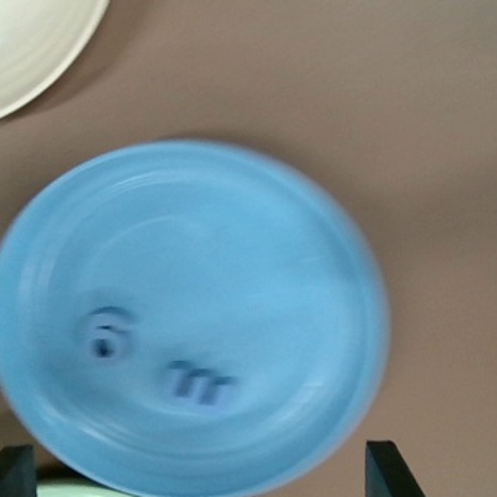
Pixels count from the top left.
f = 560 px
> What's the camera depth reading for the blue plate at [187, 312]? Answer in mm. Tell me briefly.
Close to 301 millimeters.
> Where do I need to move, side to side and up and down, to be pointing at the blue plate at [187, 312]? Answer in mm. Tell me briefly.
Shift it 15 millimeters to the left and 10 millimeters up.
